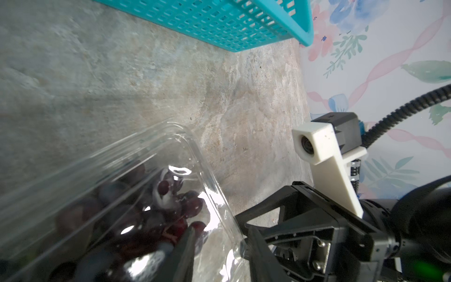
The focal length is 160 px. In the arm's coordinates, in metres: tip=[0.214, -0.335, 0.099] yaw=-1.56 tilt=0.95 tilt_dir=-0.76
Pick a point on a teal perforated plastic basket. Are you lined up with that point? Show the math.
Teal perforated plastic basket: pixel (235, 25)
Spot straight below the gripper: (161, 208)
Error right in the picture ≈ 0.042 m
Error up in the picture ≈ 0.178 m
Picture right, in the arm's axes = (cos(yaw), sin(yaw)) = (cos(-1.56), sin(-1.56)) = (0.011, -1.000)
Picture up, in the arm's axes = (-sin(yaw), cos(yaw)) = (1.000, 0.011)
Move = error right * picture right + error up * picture up = 0.042 * (0.011, -1.000) + 0.178 * (1.000, 0.011) = (0.178, -0.040) m
Goal = tip + move = (0.214, -0.335) + (0.178, -0.040) = (0.392, -0.375) m
Length of the move = sqrt(0.178^2 + (-0.040)^2) = 0.182 m
Lined up (within 0.02 m)? 0.182 >= 0.02, so no
